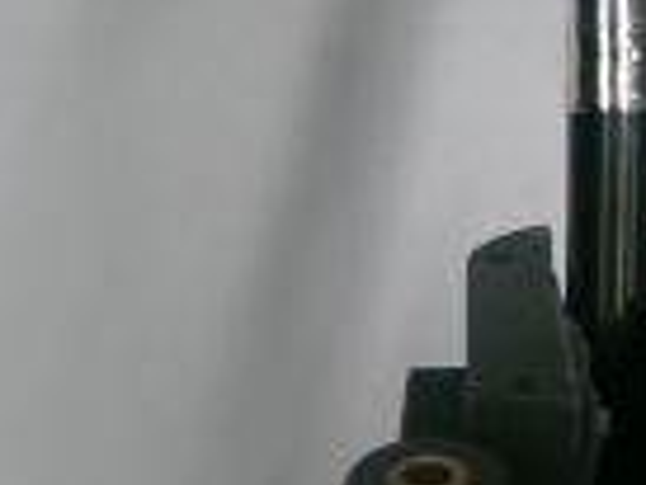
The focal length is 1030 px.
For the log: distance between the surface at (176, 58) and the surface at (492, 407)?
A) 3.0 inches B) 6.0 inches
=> B) 6.0 inches
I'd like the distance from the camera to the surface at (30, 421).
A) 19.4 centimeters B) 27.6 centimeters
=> A) 19.4 centimeters
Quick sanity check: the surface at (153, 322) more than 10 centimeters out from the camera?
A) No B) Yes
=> B) Yes
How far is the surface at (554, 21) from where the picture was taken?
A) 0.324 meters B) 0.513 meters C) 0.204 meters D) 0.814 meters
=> C) 0.204 meters
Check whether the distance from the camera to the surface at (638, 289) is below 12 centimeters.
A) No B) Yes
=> B) Yes
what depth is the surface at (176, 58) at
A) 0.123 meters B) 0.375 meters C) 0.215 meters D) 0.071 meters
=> C) 0.215 meters
